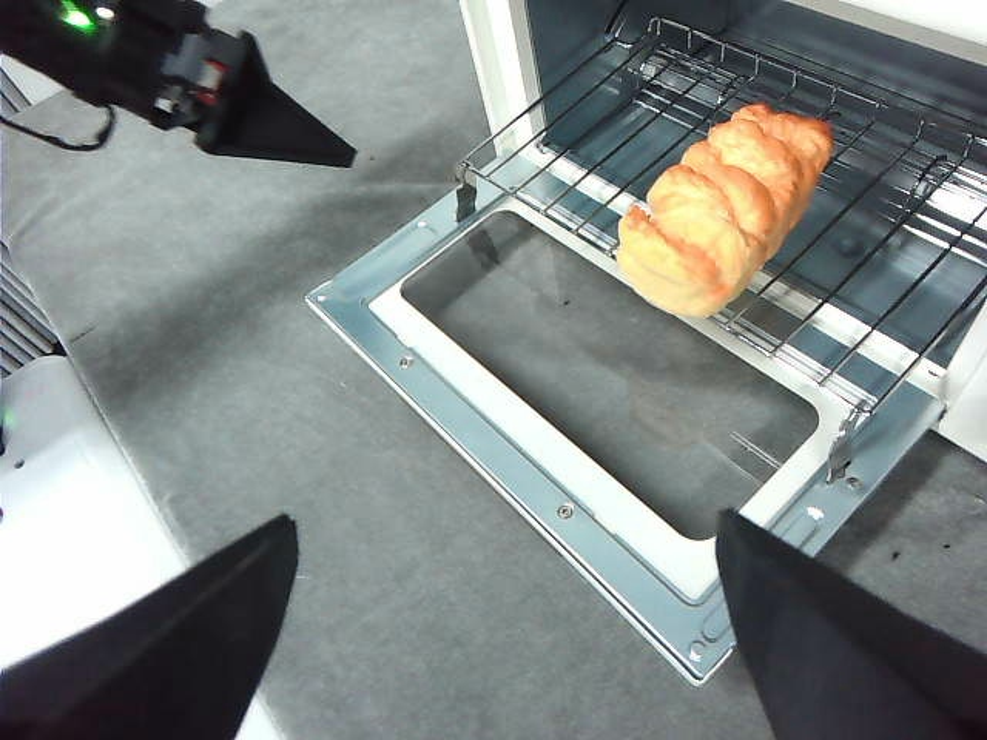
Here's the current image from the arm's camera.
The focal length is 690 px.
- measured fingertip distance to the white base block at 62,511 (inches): 15.1
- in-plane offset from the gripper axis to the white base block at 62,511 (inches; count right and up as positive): -10.1, -5.9
